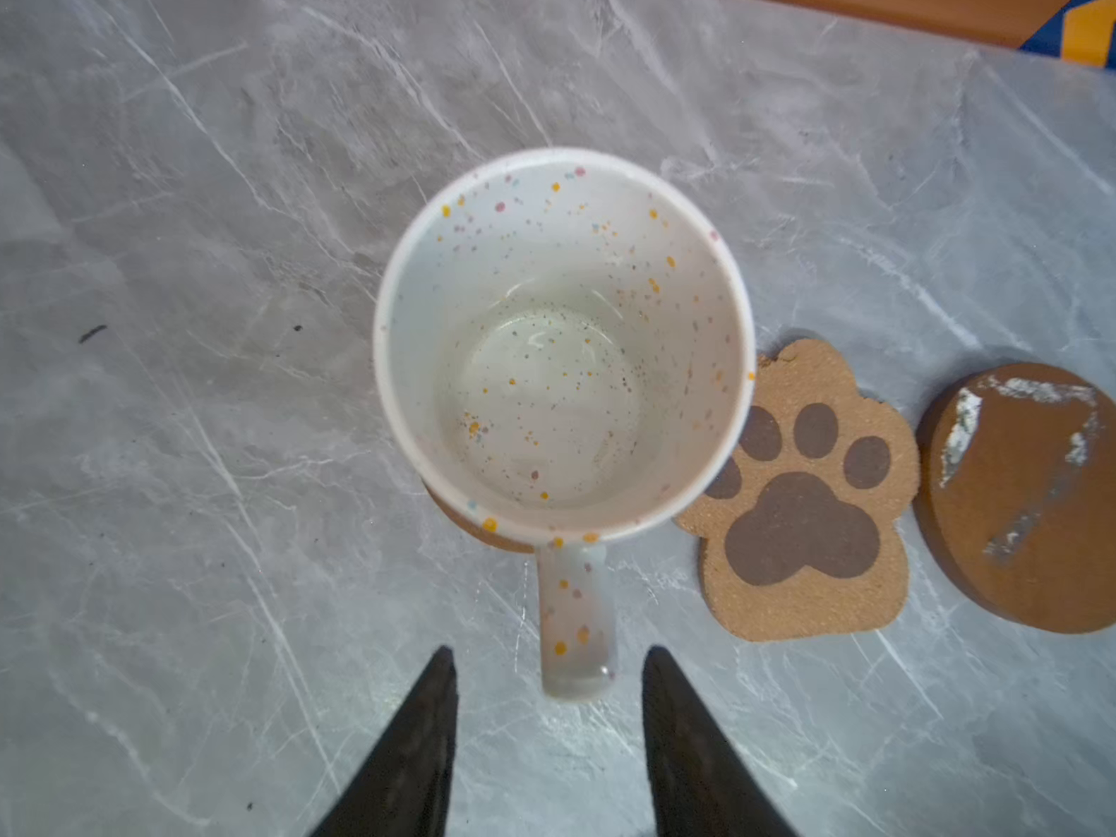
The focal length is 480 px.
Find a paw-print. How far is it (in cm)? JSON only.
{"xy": [796, 512], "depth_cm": 20.6}
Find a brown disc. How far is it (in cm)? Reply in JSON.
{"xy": [1041, 506], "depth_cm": 20.7}
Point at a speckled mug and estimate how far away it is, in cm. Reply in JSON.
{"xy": [565, 353], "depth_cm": 20.8}
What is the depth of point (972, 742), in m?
0.200
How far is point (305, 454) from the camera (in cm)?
20.7
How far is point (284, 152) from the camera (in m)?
0.231
